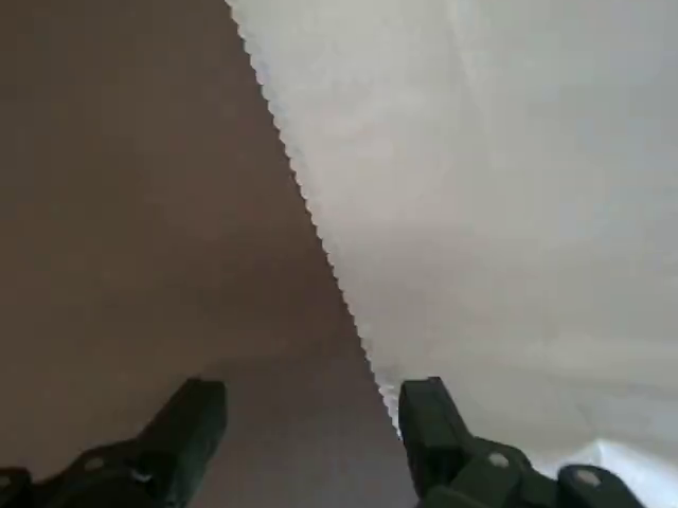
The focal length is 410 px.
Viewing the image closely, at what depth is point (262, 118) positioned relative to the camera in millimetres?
173

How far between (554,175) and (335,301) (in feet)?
0.381

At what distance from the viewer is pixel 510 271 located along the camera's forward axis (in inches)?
7.67

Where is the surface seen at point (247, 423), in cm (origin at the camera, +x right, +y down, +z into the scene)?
(-4.7, 8.2, 20.2)

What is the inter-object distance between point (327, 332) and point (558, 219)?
12.1 cm

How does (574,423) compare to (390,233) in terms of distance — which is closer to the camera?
(390,233)

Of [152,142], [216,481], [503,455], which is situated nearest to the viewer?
[503,455]

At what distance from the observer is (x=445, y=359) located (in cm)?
20.3

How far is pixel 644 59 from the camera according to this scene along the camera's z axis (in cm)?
17.8

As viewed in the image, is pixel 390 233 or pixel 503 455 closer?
pixel 503 455

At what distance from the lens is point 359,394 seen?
203 millimetres

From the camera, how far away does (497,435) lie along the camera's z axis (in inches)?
8.45

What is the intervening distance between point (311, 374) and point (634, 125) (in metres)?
0.188

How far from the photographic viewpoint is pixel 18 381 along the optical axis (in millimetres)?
189

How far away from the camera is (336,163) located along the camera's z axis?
179mm

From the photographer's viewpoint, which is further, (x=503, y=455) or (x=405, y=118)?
(x=405, y=118)

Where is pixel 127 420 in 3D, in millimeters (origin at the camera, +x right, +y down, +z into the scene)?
(-103, 78, 196)

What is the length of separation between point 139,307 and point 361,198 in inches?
4.44

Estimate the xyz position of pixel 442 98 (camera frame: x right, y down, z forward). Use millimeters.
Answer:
(43, -69, 176)

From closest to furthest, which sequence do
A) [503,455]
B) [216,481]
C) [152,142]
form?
[503,455], [152,142], [216,481]

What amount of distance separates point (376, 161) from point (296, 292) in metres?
0.070

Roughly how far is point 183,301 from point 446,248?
0.123 meters

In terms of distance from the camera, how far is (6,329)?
0.601 feet
